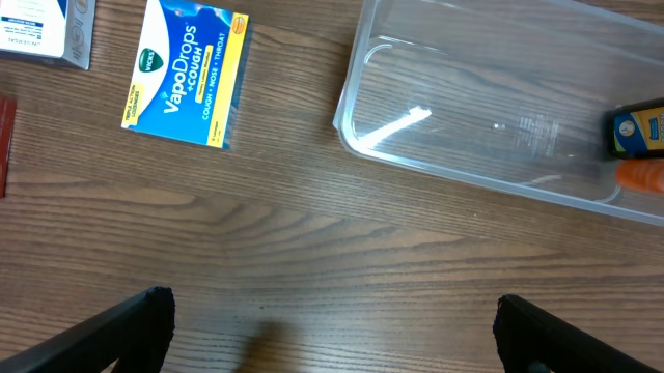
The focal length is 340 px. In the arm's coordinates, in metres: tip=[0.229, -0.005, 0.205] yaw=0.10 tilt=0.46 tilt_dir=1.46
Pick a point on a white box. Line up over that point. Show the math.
White box: at (45, 25)
Spot straight below the gripper: (306, 221)
Offset right in the image ≈ -0.200 m
Offset up in the image ≈ 0.153 m
Image right, in the arm's axes = (cos(yaw), sin(yaw)) = (cos(0.10), sin(0.10)) = (0.995, 0.100)
Image up, in the arm's axes = (-sin(yaw), cos(yaw)) = (-0.100, 0.995)
Move = offset right * image right + offset up * image up = -0.200 * (0.995, 0.100) + 0.153 * (-0.100, 0.995) = (-0.214, 0.132) m
New position = tip + move = (0.229, -0.005) + (-0.214, 0.132) = (0.015, 0.127) m
Distance to move = sqrt((-0.214)^2 + 0.132^2) = 0.251 m
Lined up to begin with (within 0.02 m)? 0.251 >= 0.02, so no
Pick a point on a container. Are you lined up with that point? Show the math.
Container: at (488, 81)
Spot straight below the gripper: (306, 221)
Offset right in the image ≈ 0.173 m
Offset up in the image ≈ 0.135 m
Image right, in the arm's axes = (cos(yaw), sin(yaw)) = (cos(0.10), sin(0.10)) = (0.995, 0.100)
Image up, in the arm's axes = (-sin(yaw), cos(yaw)) = (-0.100, 0.995)
Move = offset right * image right + offset up * image up = 0.173 * (0.995, 0.100) + 0.135 * (-0.100, 0.995) = (0.159, 0.152) m
New position = tip + move = (0.229, -0.005) + (0.159, 0.152) = (0.388, 0.147) m
Distance to move = sqrt(0.159^2 + 0.152^2) = 0.220 m
Lined up (within 0.02 m)? 0.220 >= 0.02, so no
